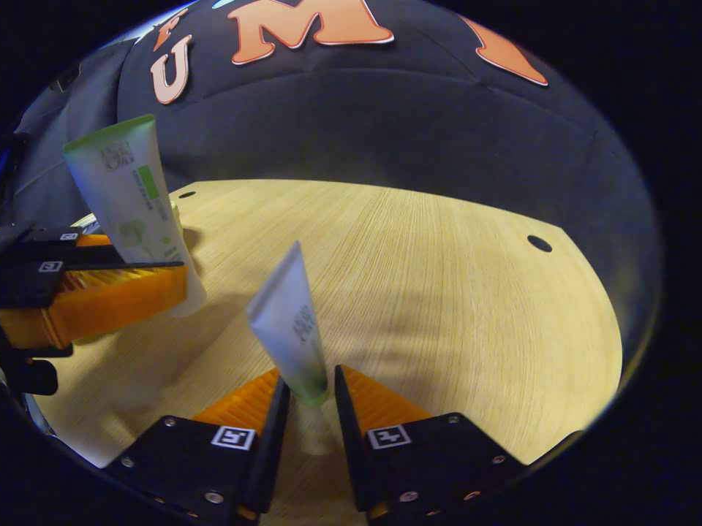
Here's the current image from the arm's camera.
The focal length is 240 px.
If I'm looking through this camera, how far away is the spot at (449,194)?
Answer:
44.0 cm
does the camera sit more than 17 cm from the spot at (363,381)
Return a boolean.
Answer:
false
The spot at (398,363) is how far from the camera?
Answer:
16.4 cm
Depth to the wooden table at (423,292), please.
Answer:
22.8 cm
What's the distance to the spot at (485,341) from the camera position?
Answer:
17.5 cm
What is the depth value of the spot at (341,126)?
Answer:
39.0 cm
